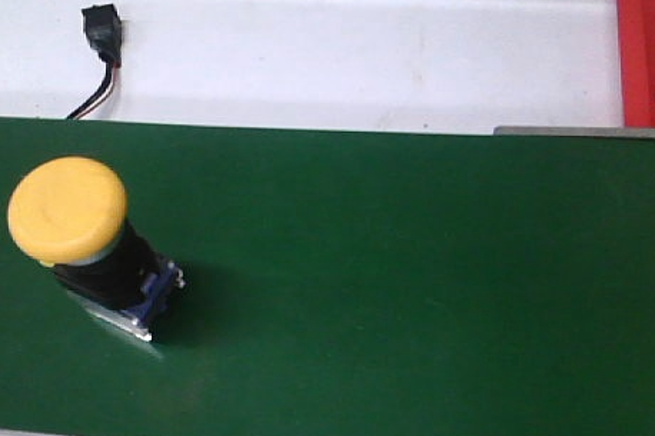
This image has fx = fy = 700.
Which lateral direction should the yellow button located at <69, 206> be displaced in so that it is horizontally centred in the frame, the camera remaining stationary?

Right.

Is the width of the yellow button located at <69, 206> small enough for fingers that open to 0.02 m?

No.

